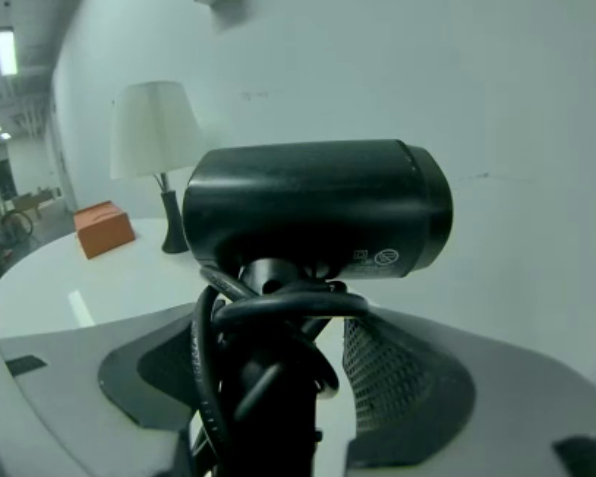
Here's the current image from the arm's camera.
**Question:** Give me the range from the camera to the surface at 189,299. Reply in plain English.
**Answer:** Estimated at 36 cm.

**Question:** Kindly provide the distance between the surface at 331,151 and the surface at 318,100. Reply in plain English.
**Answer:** I get 27 cm.

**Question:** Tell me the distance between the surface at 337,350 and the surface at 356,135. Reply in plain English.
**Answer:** Somewhere around 30 cm.

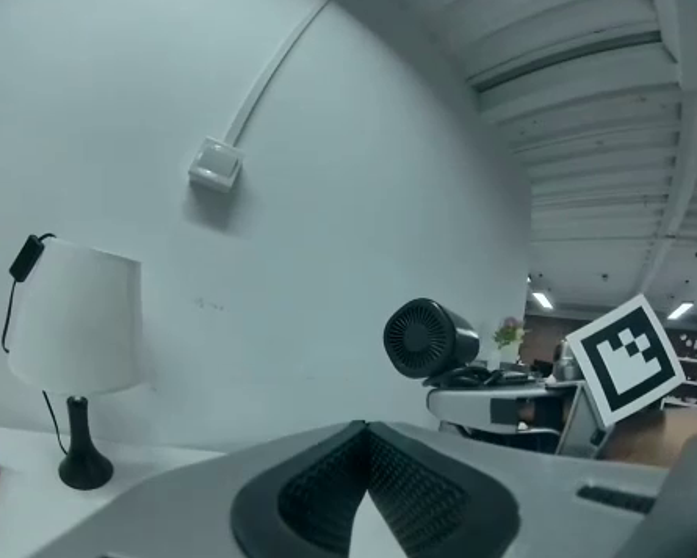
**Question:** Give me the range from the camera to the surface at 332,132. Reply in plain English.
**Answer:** Estimated at 61 cm.

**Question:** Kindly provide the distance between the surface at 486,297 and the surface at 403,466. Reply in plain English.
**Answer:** I get 126 cm.

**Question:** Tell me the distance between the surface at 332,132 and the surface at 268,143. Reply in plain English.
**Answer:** Somewhere around 19 cm.

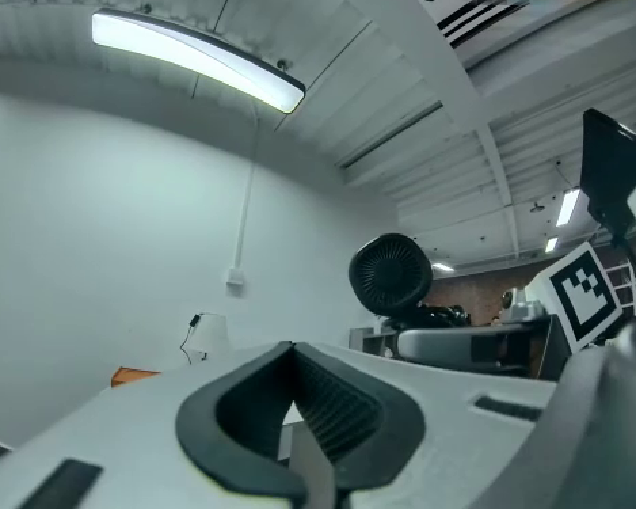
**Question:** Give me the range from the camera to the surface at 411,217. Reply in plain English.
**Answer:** Estimated at 317 cm.

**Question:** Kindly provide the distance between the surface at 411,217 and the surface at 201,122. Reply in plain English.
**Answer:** I get 310 cm.

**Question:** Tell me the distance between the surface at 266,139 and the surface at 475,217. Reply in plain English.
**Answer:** Somewhere around 295 cm.

